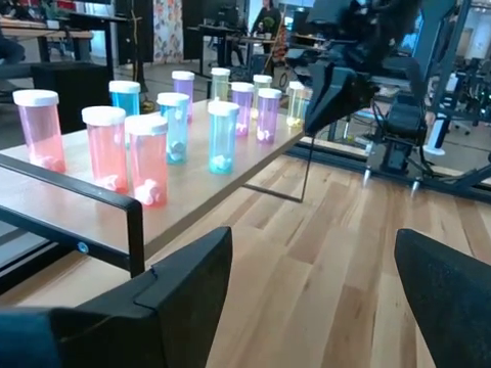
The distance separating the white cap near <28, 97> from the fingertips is 25 centimetres.
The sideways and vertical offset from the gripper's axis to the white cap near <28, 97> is 20 centimetres to the left and 4 centimetres up.
